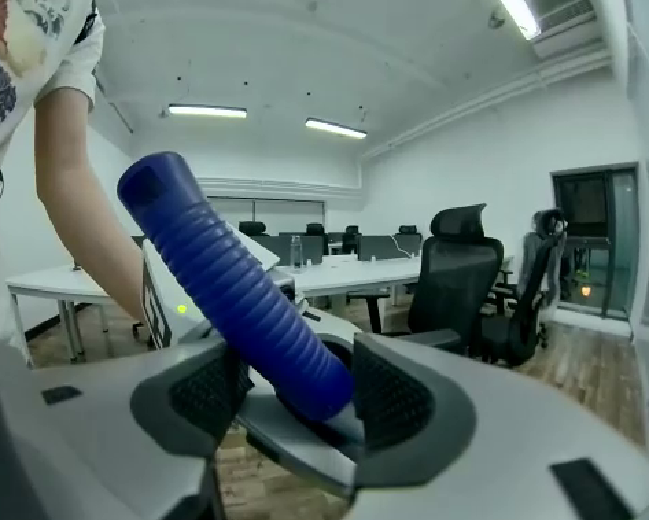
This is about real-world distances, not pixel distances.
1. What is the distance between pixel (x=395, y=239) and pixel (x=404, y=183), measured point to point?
7.9 feet
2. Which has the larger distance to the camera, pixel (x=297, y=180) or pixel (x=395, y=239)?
Pixel (x=297, y=180)
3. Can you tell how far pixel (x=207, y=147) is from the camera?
11.3 feet
